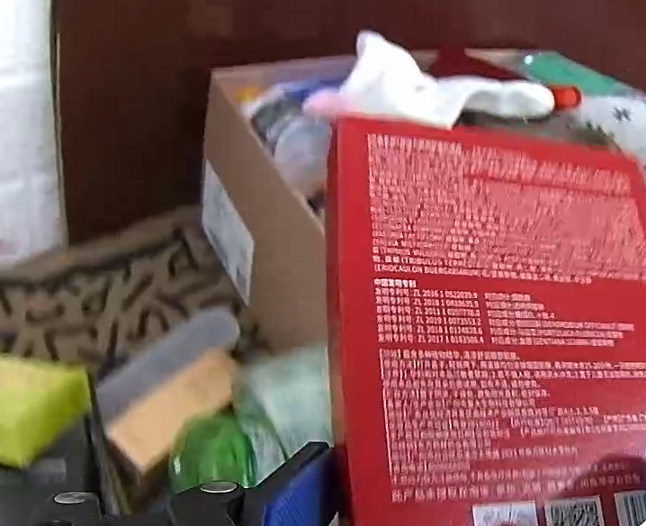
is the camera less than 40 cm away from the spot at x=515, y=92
yes
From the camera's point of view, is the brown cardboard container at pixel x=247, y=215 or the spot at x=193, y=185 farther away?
the spot at x=193, y=185
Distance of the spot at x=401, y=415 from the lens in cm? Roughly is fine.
13 cm
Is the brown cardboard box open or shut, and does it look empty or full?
Open and full
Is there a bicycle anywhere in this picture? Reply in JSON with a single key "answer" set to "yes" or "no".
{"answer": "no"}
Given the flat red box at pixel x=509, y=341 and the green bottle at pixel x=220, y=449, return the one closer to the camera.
the flat red box
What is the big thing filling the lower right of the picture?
It is a red box covered in pale printed text.
